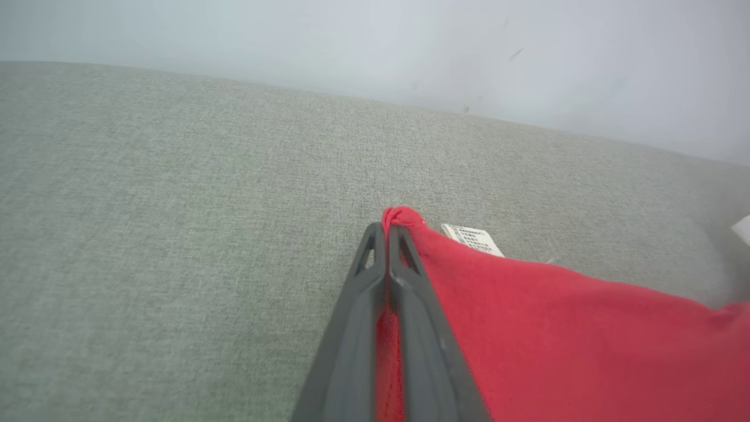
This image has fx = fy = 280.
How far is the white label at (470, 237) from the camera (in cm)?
16.0
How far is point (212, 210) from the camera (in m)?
0.136
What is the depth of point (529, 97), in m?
0.413
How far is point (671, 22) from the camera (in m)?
0.332
